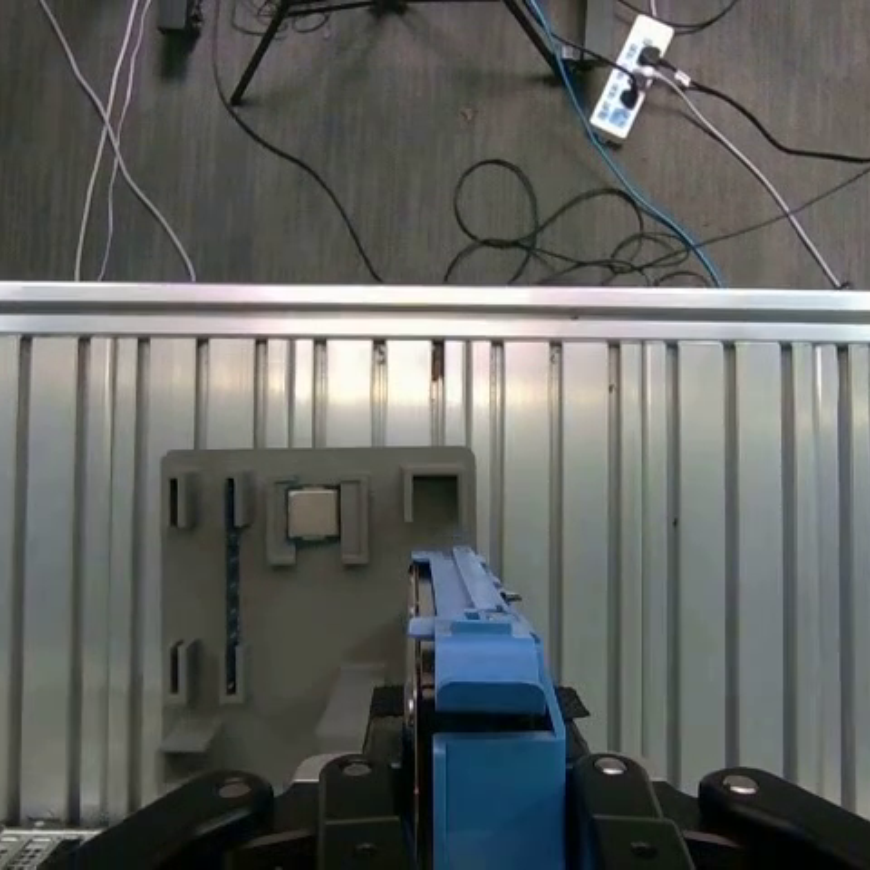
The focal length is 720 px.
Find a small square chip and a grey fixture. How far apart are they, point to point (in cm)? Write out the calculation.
Small square chip: pixel (314, 512), depth ≈ 46.4 cm
Grey fixture: pixel (318, 633), depth ≈ 47.0 cm
Offset in the image plane ≈ 8.0 cm
Depth offset = 47.0 - 46.4 = 0.6 cm
Distance = sqrt(offset in the image plane^2 + depth offset^2) = sqrt(8.0^2 + 0.6^2) = 8.0 cm
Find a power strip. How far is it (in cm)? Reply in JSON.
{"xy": [631, 93], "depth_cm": 133.9}
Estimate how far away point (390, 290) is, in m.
0.488
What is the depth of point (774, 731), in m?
0.481
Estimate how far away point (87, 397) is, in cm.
48.4
